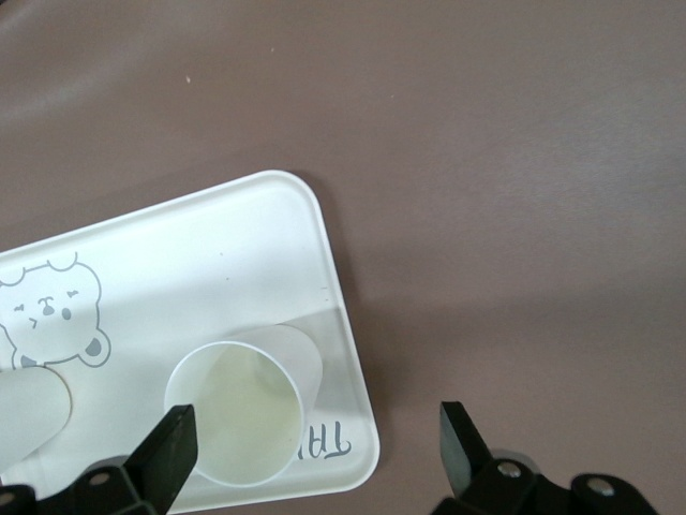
Q1. I'm trying to aim at the tray at column 120, row 295 — tell me the sideways and up/down shift. In cm, please. Roughly is fine.
A1. Slide 16cm to the left and 2cm up.

Q2. Could you estimate how far the cup at column 251, row 386 is from the fingertips of the gripper? In cm, please. Roughly is fine.
A2. I'd put it at 14cm.

Q3. What's the depth of the tray at column 120, row 295 in this frame? In cm, please. Roughly is fine.
A3. Around 31cm.

